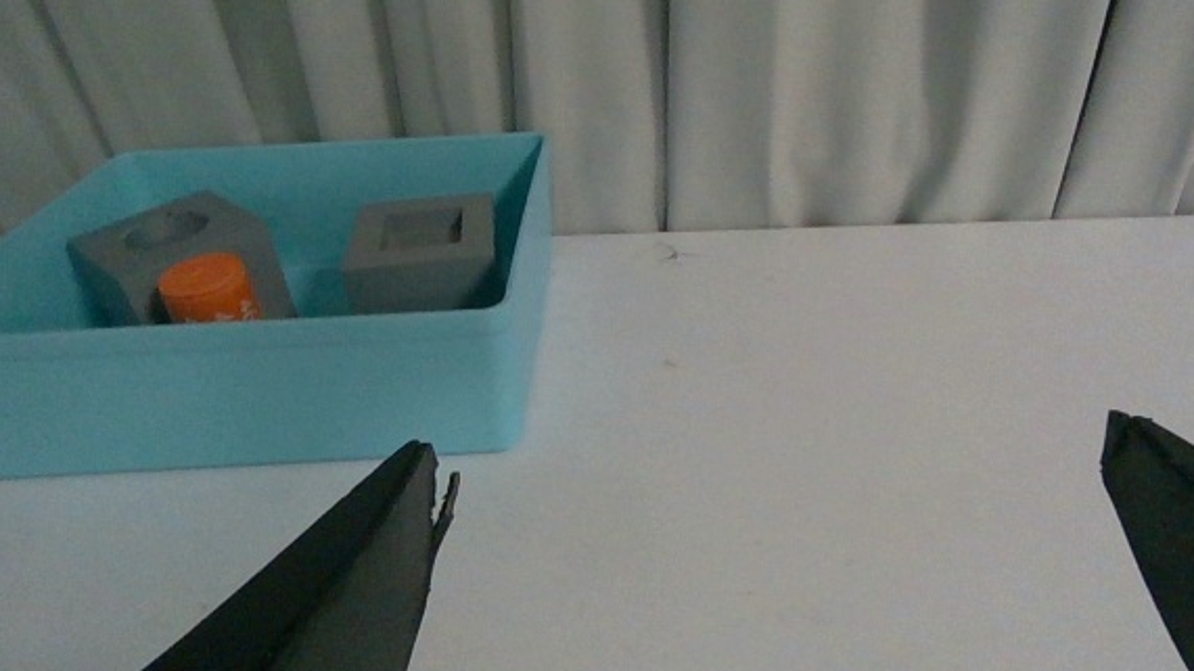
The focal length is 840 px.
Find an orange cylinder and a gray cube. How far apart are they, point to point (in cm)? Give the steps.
Orange cylinder: pixel (205, 287), depth: about 47.2 cm
Gray cube: pixel (421, 251), depth: about 50.2 cm
Difference in the image plane: about 11.7 cm
Depth difference = 50.2 - 47.2 = 3.0 cm
Distance = sqrt(difference in the image plane^2 + depth difference^2) = sqrt(11.7^2 + 3.0^2) = 12.1 cm
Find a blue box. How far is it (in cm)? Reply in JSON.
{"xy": [456, 366], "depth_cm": 43.0}
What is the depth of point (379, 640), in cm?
8.4
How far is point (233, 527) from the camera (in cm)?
43.0
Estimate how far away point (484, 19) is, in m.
0.587
